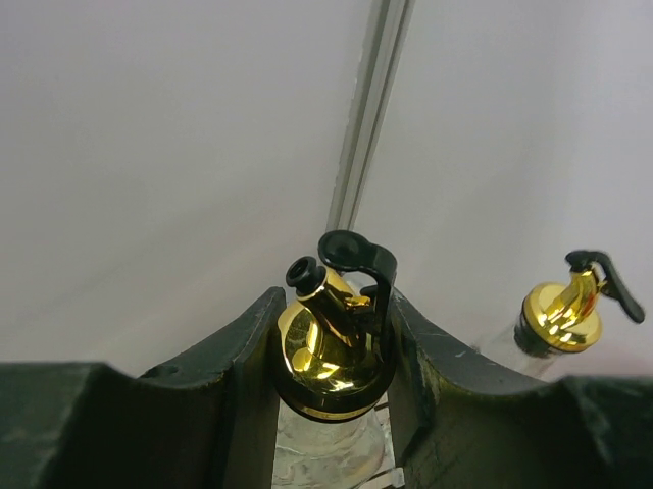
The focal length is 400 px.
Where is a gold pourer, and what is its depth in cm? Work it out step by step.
Pixel: (558, 321)
Endpoints: (514, 332), (620, 280)
Span in pixels = √((620 - 514)² + (332 - 280)²) = 118 px
True span ≈ 5.6 cm
Depth = focal length · true span / span in pixels = 400 · 5.6 / 118 = 19.0 cm
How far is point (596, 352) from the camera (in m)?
0.453
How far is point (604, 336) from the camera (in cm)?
43.7
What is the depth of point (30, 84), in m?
0.209
